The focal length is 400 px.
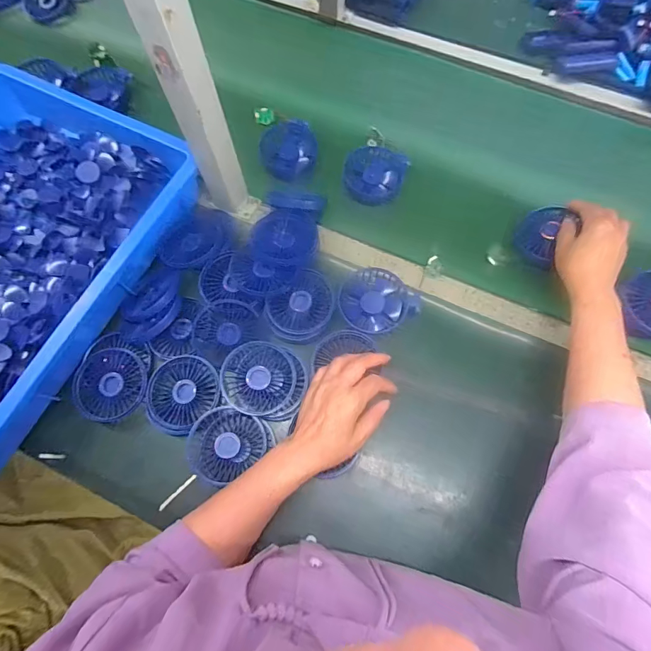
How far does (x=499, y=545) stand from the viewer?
442 mm

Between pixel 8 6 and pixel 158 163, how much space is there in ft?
1.614

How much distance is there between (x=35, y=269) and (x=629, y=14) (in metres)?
0.945

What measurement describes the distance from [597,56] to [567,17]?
8.9 cm

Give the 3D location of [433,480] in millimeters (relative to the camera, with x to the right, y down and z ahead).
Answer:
(128, 185, 481)

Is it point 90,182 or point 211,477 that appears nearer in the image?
point 211,477

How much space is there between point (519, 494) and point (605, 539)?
141 millimetres

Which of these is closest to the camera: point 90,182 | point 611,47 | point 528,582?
point 528,582

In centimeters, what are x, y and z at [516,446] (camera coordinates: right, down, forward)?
(22.3, 14.1, 47.2)

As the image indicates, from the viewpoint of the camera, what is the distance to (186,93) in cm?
40.5

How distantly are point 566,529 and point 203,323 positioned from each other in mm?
436

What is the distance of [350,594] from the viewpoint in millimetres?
319

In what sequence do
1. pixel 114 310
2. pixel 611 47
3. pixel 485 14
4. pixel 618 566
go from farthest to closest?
pixel 485 14 → pixel 611 47 → pixel 114 310 → pixel 618 566

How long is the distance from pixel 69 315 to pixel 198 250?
0.545 ft

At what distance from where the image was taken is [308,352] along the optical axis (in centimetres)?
50.7

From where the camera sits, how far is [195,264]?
523 mm

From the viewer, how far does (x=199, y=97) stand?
0.417 meters

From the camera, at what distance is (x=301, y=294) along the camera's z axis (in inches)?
20.52

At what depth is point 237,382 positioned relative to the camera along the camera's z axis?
0.489 metres

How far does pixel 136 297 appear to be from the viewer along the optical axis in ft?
1.683

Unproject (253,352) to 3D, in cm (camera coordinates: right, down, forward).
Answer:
(-8.8, 3.3, 49.8)

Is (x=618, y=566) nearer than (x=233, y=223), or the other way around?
(x=618, y=566)

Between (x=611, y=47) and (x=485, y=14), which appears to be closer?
(x=611, y=47)
